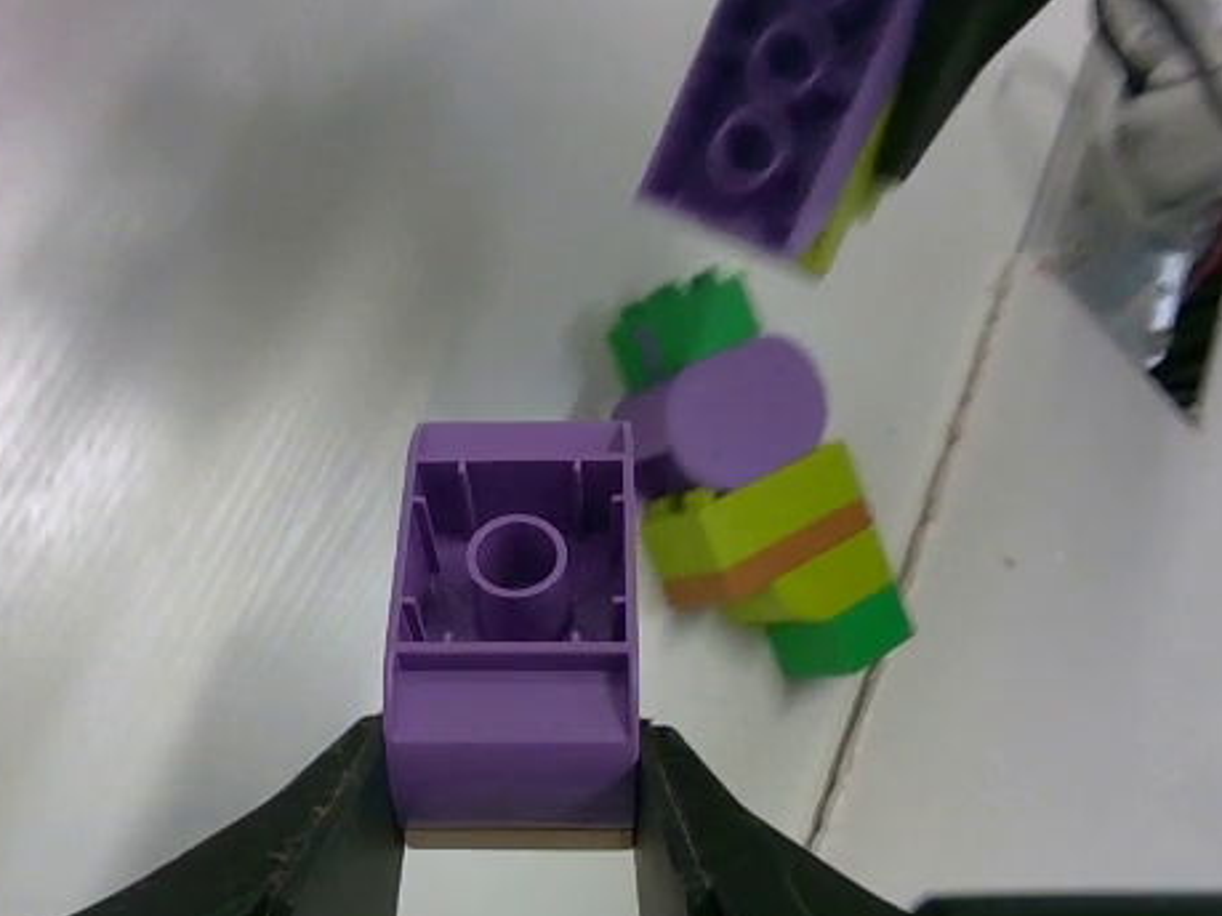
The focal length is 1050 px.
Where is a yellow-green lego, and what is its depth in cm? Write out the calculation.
Pixel: (850, 573)
Edge pixels: (756, 625), (884, 555)
Span in pixels = √((884 - 756)² + (625 - 555)²) = 146 px
Physical span ≈ 4.6 cm
Distance = focal length · physical span / span in pixels = 1050 · 4.6 / 146 = 33.1 cm
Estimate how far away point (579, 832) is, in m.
0.140
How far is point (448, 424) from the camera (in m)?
0.150
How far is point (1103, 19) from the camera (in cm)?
42.6
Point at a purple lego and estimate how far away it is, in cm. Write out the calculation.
Pixel: (789, 83)
Edge pixels: (700, 51), (874, 125)
Span in pixels = √((874 - 700)² + (125 - 51)²) = 189 px
Physical span ≈ 3.4 cm
Distance = focal length · physical span / span in pixels = 1050 · 3.4 / 189 = 18.9 cm
